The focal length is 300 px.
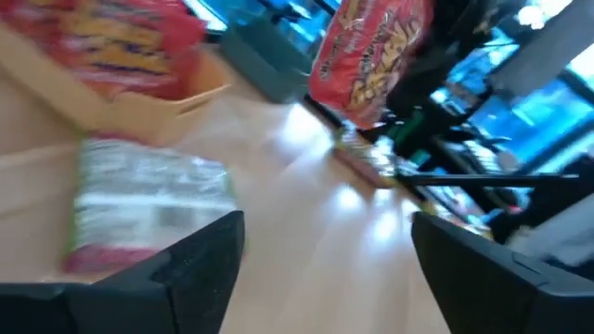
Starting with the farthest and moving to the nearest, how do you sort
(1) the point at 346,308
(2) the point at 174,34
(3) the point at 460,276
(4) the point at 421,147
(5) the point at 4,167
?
(4) the point at 421,147, (1) the point at 346,308, (2) the point at 174,34, (5) the point at 4,167, (3) the point at 460,276

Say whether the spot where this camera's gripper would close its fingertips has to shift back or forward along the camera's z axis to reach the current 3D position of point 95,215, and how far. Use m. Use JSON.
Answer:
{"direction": "forward", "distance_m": 0.086}

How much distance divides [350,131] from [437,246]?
553 mm

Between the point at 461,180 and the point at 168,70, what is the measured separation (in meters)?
0.598

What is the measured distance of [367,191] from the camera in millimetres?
553

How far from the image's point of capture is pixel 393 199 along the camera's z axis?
60.3 centimetres

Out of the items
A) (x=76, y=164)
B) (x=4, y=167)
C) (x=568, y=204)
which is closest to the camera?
(x=4, y=167)

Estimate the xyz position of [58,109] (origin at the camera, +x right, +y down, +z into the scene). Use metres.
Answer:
(-0.212, -0.053, 0.261)

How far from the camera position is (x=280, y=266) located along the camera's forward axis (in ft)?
0.997

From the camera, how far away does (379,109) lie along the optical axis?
0.286m

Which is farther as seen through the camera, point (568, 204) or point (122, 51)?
point (568, 204)

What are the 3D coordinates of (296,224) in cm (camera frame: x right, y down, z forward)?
(-0.4, 6.7, 36.5)

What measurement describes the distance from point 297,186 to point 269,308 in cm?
18.9

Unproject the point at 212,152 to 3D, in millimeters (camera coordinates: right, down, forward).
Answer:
(-106, -21, 364)

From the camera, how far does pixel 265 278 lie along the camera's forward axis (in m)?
0.282

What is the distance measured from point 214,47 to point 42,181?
0.442 m

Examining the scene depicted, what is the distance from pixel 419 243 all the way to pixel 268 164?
33.0cm

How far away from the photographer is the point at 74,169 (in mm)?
243

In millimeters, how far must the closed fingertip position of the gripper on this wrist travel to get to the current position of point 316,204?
314

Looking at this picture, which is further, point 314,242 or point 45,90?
point 314,242

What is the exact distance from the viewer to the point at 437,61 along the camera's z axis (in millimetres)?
310

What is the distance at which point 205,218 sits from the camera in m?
0.247

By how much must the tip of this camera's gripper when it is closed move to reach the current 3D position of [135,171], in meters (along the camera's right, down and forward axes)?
(-0.139, -0.018, 0.125)

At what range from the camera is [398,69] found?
0.273 m

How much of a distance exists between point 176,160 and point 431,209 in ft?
1.694

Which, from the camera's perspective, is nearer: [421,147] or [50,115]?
[50,115]

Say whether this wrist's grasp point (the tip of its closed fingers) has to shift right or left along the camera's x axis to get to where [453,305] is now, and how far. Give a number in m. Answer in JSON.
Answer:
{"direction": "right", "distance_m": 0.033}
